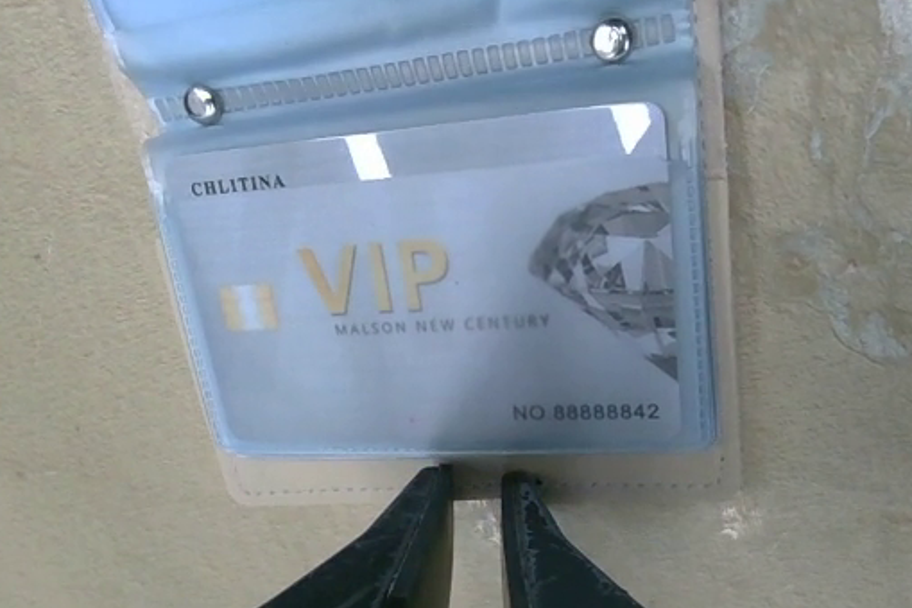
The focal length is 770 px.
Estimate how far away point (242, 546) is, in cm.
17.3
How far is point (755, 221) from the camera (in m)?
0.125
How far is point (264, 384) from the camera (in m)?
0.147
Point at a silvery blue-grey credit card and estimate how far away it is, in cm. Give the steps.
Location: (438, 277)
Opposite edges: (420, 128), (453, 454)
Apparent size = √((453 - 420)² + (454 - 128)²) = 328 px
Actual size ≈ 5.8 cm
Distance = focal length × actual size / apparent size = 770 × 5.8 / 328 = 13.6 cm
